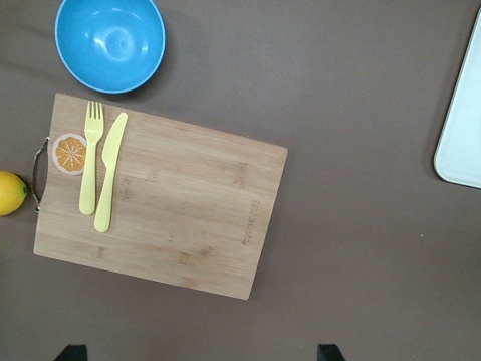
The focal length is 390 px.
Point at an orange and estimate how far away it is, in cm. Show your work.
Pixel: (69, 146)
Edges: (67, 173), (70, 133)
Apparent size = sqrt((70 - 67)^2 + (173 - 133)^2) = 40 px
Physical size: about 5.6 cm
Distance from the camera = focal length * physical size / apparent size = 390 * 5.6 / 40 = 54.6 cm
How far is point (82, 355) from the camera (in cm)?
14.6
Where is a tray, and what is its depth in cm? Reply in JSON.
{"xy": [478, 155], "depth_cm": 57.3}
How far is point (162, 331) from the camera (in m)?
0.616
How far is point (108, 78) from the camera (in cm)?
51.3
